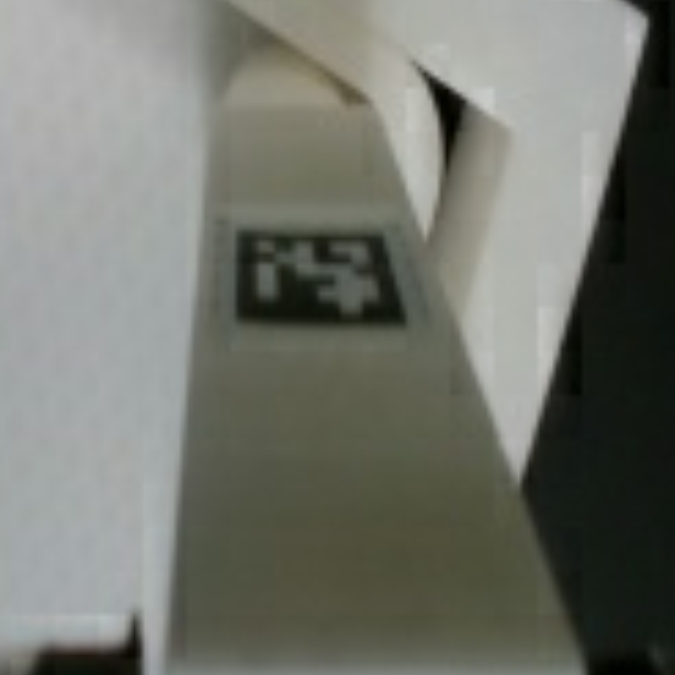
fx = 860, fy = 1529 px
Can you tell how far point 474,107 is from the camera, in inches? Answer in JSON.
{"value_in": 7.1}

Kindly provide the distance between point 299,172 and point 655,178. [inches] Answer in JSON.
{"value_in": 4.5}

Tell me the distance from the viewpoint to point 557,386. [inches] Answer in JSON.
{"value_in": 8.5}

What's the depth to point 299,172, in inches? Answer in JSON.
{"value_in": 4.9}

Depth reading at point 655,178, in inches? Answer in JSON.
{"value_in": 8.2}

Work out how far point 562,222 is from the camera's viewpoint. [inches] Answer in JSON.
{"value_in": 7.0}

